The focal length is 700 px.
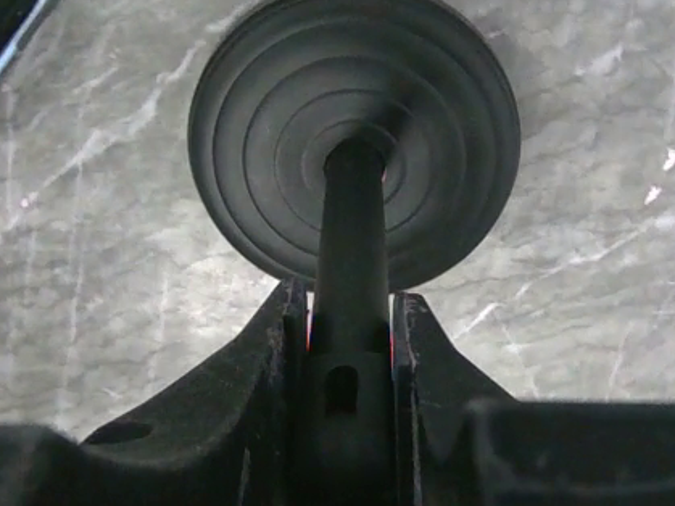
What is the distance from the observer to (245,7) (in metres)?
0.234

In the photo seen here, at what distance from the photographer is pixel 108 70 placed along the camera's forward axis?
0.805 feet

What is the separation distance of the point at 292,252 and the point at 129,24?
95 mm

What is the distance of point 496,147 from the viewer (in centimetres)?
22.9

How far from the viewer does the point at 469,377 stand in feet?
0.309

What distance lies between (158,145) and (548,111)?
0.140 meters

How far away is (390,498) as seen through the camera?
10.8 centimetres

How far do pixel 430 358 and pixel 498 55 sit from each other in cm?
16.3

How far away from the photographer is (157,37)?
9.44 inches

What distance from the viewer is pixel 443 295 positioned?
27.3 cm

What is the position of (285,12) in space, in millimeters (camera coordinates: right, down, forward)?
(-16, -75, 215)

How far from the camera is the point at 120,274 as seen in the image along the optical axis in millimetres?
278

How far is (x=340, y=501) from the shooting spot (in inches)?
4.23

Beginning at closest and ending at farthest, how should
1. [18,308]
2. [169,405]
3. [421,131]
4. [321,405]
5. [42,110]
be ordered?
[169,405], [321,405], [421,131], [42,110], [18,308]

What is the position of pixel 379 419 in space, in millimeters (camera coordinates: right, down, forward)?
(7, 27, 115)

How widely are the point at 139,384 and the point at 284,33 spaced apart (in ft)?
0.526

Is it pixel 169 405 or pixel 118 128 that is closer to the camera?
pixel 169 405

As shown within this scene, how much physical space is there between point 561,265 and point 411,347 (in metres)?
0.176

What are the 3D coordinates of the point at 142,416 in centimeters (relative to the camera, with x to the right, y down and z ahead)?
(-2.2, 1.9, 8.4)

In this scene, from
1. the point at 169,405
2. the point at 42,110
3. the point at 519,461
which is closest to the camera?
the point at 519,461

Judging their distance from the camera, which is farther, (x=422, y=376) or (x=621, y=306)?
(x=621, y=306)
